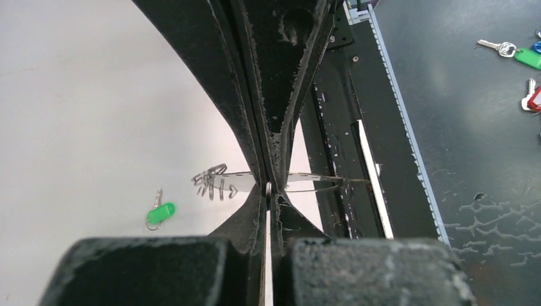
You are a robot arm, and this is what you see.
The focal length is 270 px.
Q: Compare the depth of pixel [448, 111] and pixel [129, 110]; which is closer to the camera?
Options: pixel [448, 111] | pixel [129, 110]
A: pixel [448, 111]
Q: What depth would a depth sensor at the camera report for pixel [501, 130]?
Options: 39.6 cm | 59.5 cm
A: 39.6 cm
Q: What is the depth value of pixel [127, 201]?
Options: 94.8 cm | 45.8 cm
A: 45.8 cm
